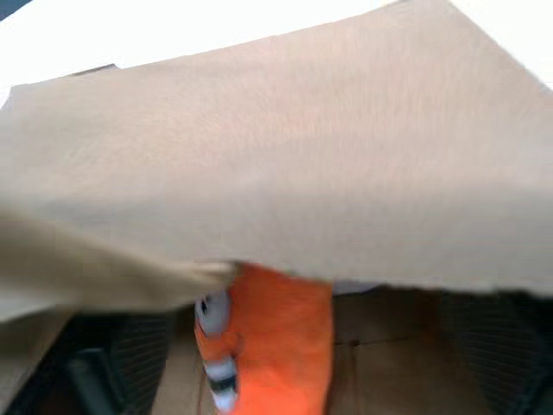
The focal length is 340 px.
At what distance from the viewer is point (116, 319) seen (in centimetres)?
6.5

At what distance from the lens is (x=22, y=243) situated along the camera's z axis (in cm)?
7.4

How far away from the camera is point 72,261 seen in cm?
7.3

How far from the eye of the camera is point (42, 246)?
0.243ft

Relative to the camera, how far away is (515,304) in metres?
0.062
